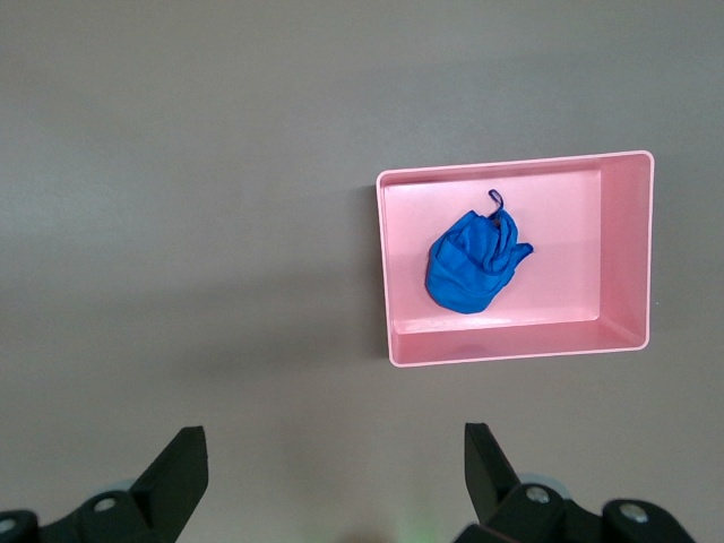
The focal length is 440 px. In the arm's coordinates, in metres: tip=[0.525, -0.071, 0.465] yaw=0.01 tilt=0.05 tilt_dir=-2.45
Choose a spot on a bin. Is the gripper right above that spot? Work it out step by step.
Bin: pixel (386, 272)
Where the gripper would land: (367, 265)
Error right in the image ≈ 0.026 m
Error up in the image ≈ 0.003 m
Image right, in the arm's axes = (cos(yaw), sin(yaw)) = (cos(0.01), sin(0.01)) = (1.000, 0.010)
Image up, in the arm's axes = (-sin(yaw), cos(yaw)) = (-0.010, 1.000)
Move = error right * image right + error up * image up = 0.026 * (1.000, 0.010) + 0.003 * (-0.010, 1.000) = (0.026, 0.003) m
Target = tip + move = (0.525, -0.071) + (0.026, 0.003) = (0.551, -0.068) m
Length of the move = sqrt(0.026^2 + 0.003^2) = 0.026 m
Lined up (within 0.02 m)? 0.026 >= 0.02, so no
